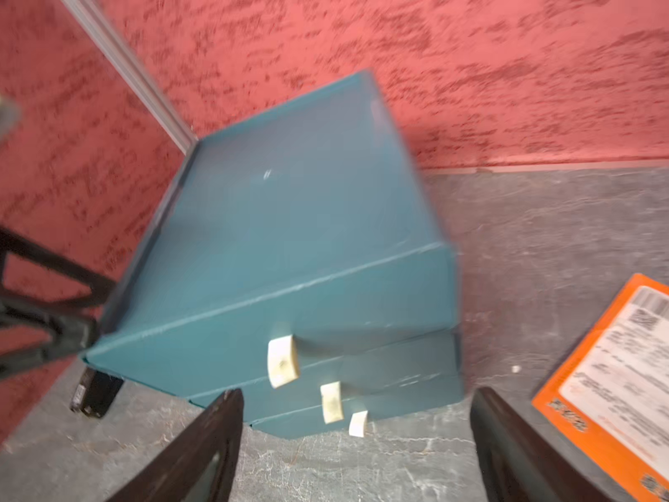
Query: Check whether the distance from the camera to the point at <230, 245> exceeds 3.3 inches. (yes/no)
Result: yes
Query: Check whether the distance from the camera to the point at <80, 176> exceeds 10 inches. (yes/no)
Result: yes
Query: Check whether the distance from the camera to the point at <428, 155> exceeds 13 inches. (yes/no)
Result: yes
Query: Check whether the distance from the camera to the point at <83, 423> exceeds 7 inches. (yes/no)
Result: yes
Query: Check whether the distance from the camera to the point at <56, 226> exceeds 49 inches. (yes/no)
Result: no
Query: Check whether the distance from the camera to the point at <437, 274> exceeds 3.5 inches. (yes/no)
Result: yes
